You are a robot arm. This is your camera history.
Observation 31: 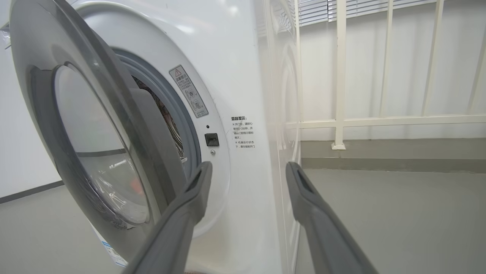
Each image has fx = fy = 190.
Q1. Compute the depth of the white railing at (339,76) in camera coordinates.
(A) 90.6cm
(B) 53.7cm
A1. A

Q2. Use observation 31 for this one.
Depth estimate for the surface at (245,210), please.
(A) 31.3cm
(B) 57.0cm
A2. A

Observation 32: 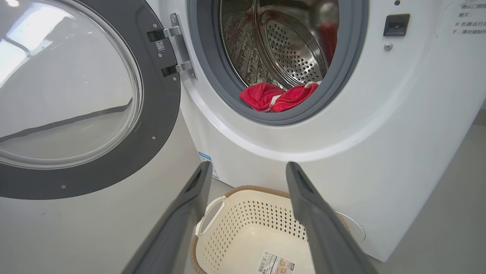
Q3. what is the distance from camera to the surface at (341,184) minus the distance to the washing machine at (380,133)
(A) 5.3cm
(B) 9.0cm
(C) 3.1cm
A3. B

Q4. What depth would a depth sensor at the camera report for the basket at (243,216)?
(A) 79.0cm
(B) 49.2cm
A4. B

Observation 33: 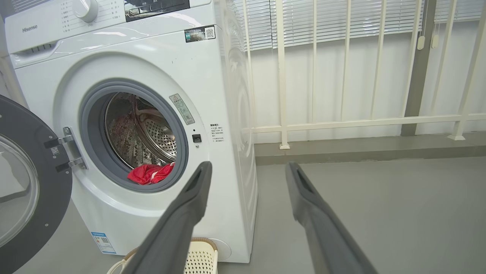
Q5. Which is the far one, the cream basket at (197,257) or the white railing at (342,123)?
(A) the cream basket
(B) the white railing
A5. B

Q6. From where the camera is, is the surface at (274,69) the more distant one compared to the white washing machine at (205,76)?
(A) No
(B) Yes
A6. B

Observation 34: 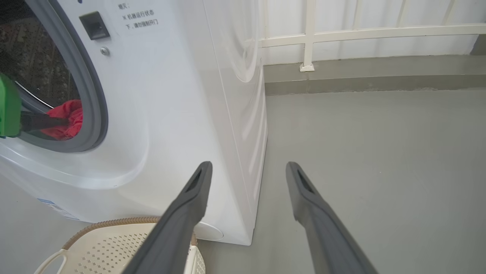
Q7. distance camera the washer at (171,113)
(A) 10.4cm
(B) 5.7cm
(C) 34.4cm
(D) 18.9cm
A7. D

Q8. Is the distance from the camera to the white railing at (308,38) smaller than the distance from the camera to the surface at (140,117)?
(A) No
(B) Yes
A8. A

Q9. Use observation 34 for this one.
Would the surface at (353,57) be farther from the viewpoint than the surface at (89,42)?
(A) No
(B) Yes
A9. B

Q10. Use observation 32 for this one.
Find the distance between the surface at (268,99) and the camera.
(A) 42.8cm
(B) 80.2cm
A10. A

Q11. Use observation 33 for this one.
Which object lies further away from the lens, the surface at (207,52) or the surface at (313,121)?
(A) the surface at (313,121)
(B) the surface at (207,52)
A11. A

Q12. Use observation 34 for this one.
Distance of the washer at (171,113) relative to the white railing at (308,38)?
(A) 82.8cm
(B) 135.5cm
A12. A

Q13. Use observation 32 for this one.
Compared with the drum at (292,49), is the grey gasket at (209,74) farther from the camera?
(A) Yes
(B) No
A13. B

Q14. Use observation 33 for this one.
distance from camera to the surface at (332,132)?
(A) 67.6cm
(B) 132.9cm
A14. B

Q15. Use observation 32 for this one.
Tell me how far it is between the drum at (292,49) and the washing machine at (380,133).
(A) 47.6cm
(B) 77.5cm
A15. A

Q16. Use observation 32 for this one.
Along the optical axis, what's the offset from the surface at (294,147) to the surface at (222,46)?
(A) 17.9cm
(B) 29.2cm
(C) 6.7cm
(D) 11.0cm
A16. C

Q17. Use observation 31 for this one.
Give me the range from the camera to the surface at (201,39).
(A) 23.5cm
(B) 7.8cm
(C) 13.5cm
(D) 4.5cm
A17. A

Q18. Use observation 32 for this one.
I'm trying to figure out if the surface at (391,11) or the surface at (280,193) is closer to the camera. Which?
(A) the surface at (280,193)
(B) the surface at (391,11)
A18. B

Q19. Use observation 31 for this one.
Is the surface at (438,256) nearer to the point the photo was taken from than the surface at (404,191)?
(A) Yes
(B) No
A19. A

